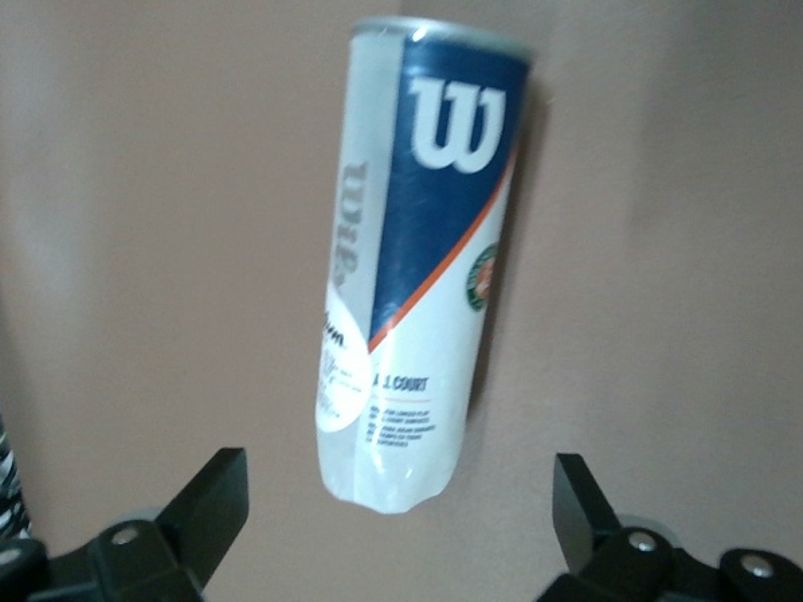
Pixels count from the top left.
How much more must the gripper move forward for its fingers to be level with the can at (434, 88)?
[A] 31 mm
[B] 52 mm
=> [A] 31 mm
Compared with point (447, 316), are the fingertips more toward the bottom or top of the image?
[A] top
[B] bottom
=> [B] bottom
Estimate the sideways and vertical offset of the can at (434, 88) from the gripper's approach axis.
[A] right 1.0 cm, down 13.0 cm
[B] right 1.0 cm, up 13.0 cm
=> [B] right 1.0 cm, up 13.0 cm
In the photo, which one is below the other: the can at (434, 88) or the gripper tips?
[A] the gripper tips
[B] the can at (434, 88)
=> [A] the gripper tips
